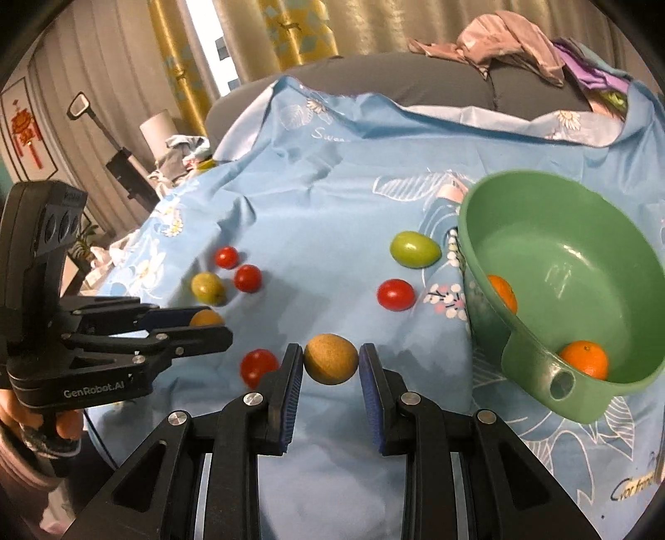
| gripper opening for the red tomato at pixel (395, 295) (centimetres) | 3.1 |
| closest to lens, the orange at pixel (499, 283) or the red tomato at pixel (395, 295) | orange |
